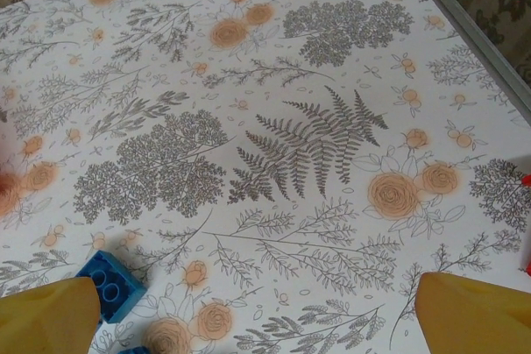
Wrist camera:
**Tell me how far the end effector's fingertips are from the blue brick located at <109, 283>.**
approximately 0.213 metres

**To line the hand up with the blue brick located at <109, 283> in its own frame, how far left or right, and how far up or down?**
left by 0.112 metres; down by 0.126 metres

